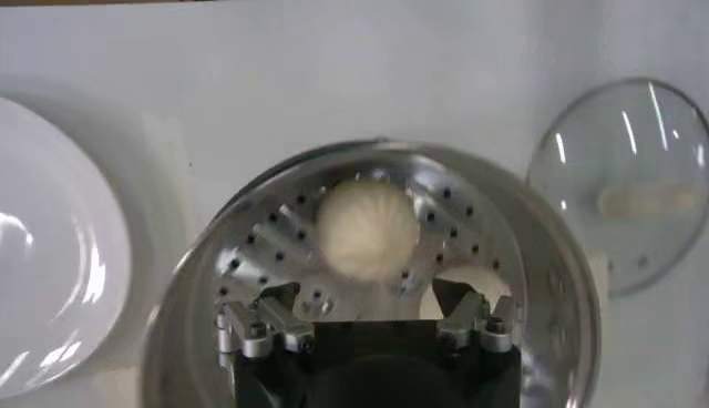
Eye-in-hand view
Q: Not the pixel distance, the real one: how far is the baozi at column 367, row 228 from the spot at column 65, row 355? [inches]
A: Roughly 14.3 inches in a straight line.
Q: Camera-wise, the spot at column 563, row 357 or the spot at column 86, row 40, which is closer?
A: It's the spot at column 563, row 357.
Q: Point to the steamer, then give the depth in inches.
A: column 533, row 240, 10.8 inches
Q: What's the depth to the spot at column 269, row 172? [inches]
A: Maybe 9.8 inches.
